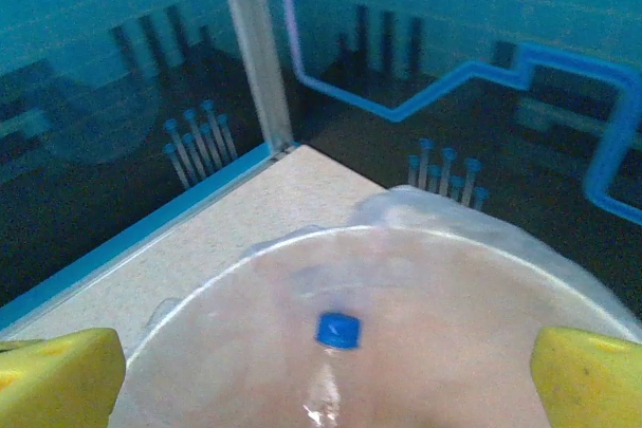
Measured from the fingertips, the bottle is 0.199 m away.
